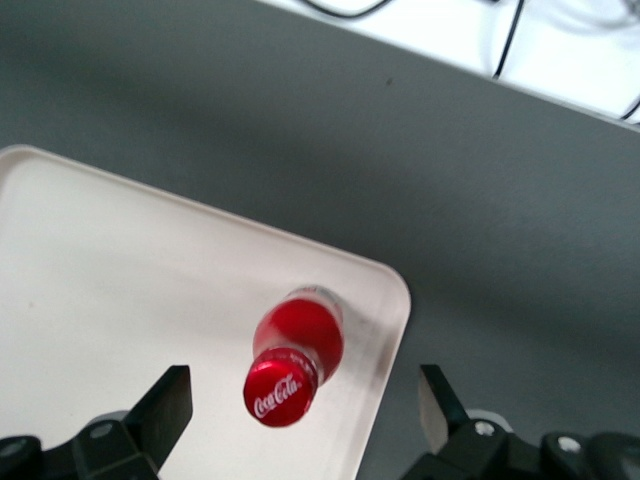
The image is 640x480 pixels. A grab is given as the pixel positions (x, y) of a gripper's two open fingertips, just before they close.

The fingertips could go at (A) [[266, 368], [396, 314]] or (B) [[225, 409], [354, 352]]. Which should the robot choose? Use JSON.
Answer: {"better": "B", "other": "finger_hits_object"}

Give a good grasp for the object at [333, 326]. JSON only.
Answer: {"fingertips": [[241, 339], [341, 370]]}

